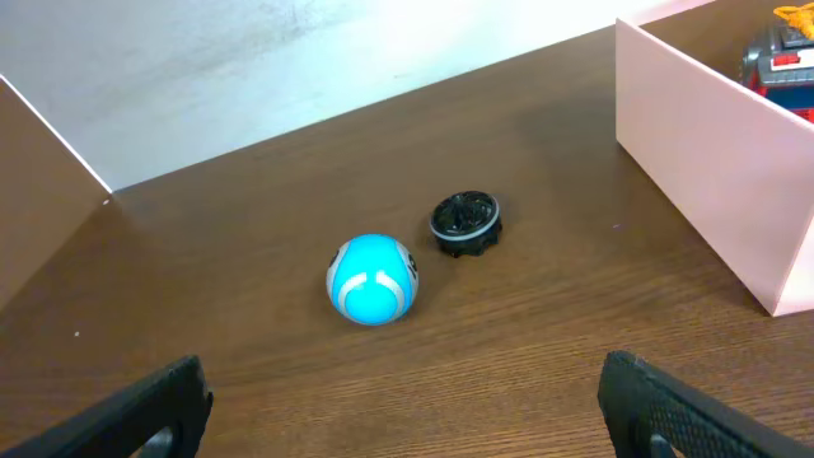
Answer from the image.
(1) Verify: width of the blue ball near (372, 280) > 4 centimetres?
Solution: yep
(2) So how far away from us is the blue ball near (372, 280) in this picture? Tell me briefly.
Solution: I'd say 25 centimetres.
